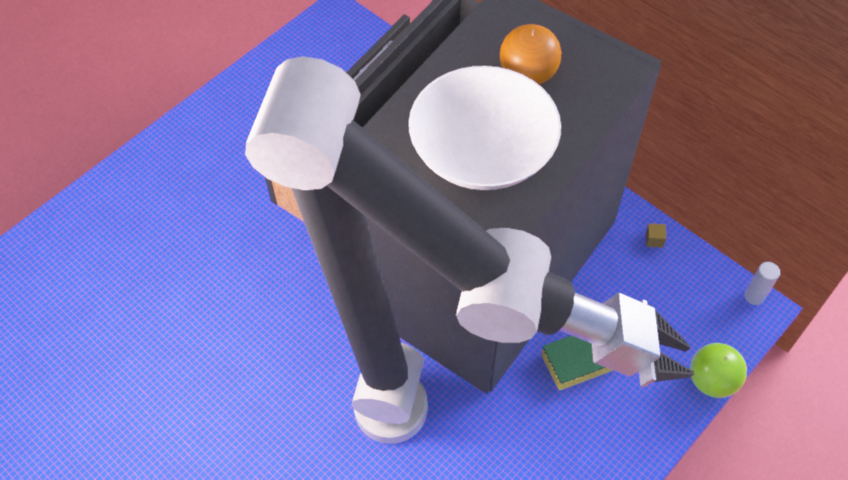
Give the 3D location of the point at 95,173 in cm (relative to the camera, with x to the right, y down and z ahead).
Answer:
(-59.1, -12.0, 175.7)

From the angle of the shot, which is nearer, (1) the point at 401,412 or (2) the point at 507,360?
(1) the point at 401,412

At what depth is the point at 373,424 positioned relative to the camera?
1.468 m

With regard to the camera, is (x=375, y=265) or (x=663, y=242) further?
(x=663, y=242)

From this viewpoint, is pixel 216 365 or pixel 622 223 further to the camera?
pixel 622 223

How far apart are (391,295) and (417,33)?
39.0 cm

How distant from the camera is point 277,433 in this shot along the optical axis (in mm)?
1499

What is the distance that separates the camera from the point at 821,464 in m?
2.206

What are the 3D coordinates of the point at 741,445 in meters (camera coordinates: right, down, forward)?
(0.725, 0.469, 2.230)

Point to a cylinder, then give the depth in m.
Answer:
(762, 283), 1.549 m

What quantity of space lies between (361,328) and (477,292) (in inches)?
9.77

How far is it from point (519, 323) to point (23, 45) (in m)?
2.361

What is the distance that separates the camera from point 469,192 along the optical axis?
1241 millimetres

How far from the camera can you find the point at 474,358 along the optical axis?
145.4 centimetres

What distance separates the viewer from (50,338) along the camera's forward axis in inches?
62.45

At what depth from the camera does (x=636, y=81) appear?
1.334 m

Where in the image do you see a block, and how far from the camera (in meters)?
(656, 235), 1.646 meters

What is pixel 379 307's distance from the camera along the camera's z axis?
119.3cm

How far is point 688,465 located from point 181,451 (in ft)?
4.005
